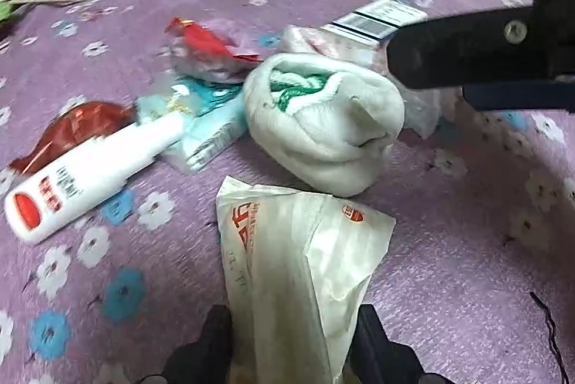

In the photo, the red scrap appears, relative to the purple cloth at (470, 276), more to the left.
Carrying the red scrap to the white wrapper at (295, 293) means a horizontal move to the right in the frame.
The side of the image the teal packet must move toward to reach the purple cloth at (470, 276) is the right.
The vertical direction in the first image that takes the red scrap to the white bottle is down.
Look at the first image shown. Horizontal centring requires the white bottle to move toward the right.
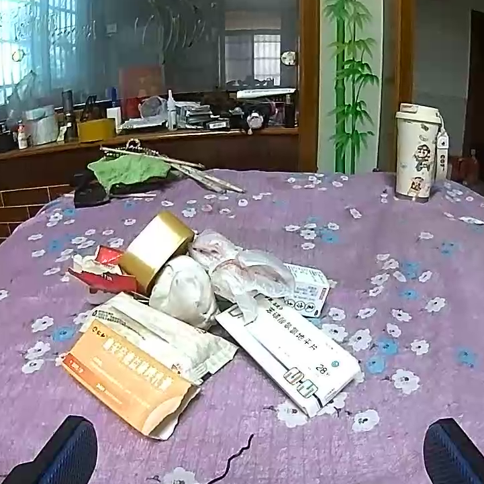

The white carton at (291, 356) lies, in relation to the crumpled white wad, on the right side of it in the image.
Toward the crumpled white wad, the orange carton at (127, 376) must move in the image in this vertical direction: up.
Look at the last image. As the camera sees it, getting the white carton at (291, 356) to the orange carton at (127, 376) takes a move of 11.2 centimetres left, 1.1 centimetres down and 2.8 centimetres back.
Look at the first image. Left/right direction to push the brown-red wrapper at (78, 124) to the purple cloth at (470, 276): right.
